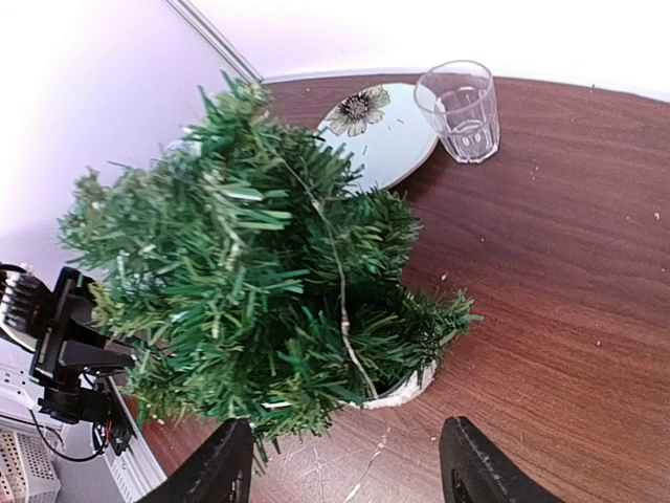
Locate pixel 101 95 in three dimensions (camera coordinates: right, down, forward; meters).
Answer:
(-0.479, -0.307, 0.554)

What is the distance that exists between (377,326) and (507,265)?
0.211m

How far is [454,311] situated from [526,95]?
35.7cm

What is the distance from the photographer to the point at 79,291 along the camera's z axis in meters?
0.239

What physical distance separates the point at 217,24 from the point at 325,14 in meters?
0.305

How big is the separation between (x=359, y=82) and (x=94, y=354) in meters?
0.539

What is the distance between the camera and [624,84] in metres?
0.307

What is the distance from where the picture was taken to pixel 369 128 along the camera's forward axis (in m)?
0.470

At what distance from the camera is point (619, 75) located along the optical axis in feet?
1.019

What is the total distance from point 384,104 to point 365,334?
410 mm

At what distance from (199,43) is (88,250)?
2.428 feet

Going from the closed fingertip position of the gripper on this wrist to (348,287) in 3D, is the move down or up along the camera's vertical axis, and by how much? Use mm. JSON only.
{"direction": "up", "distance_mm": 38}

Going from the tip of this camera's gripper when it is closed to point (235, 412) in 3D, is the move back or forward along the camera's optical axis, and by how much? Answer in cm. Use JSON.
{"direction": "forward", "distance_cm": 3.4}

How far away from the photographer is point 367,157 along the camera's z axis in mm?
444

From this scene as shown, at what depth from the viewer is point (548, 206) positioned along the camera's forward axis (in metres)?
0.304

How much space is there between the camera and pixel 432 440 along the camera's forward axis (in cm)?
27.0

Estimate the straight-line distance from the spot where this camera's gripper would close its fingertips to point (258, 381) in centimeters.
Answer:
4.7

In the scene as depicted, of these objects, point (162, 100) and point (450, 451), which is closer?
point (450, 451)

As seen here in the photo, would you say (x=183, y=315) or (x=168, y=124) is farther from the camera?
(x=168, y=124)

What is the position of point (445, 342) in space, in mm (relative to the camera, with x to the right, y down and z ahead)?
(45, 40, 145)

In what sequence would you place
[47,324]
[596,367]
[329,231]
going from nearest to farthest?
[329,231], [47,324], [596,367]

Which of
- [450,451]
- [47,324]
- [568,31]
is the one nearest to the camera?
[450,451]

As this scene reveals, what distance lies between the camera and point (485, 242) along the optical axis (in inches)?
12.82

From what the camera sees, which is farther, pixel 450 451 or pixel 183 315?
pixel 183 315

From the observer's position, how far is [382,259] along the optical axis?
6.09 inches

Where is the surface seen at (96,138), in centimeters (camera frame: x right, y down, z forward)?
(-49.0, -22.3, 57.6)

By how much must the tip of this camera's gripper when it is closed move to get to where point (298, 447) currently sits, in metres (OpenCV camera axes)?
(-0.045, 0.151, 0.235)
